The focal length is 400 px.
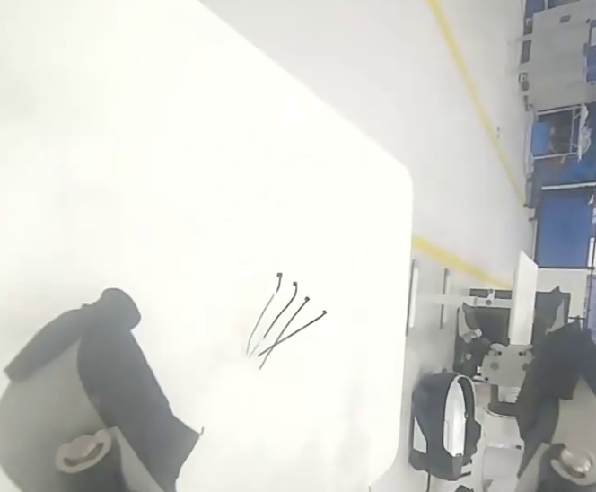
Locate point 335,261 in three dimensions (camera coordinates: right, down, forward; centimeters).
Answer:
(5.8, 2.9, 57.8)

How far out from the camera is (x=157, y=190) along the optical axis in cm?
36.2

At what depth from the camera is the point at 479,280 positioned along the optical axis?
3.915 meters

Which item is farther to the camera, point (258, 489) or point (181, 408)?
point (258, 489)

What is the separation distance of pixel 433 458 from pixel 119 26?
270.5cm

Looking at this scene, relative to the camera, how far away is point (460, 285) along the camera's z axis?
11.124 ft

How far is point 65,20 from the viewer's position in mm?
320

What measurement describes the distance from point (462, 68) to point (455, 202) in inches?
40.77

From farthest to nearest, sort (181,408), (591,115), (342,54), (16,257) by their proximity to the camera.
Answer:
(591,115) > (342,54) > (181,408) > (16,257)

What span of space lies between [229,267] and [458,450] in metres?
2.548

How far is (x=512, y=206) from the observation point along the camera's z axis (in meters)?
5.233

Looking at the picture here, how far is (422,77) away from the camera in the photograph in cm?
265.7

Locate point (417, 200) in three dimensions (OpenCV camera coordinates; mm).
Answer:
(789, -262, 2581)

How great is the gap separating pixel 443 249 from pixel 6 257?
3.039 m

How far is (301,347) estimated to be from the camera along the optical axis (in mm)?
501

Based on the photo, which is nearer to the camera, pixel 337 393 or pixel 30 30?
pixel 30 30

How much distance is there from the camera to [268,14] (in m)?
1.555

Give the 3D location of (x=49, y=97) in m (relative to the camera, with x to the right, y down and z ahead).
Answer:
(-0.157, -0.090, 0.306)

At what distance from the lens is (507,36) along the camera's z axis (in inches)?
183.45

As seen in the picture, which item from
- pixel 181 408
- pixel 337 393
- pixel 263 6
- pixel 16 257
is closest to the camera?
pixel 16 257

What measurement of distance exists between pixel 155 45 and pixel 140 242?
160 mm

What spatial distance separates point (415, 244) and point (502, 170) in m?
2.798

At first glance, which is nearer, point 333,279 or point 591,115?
point 333,279
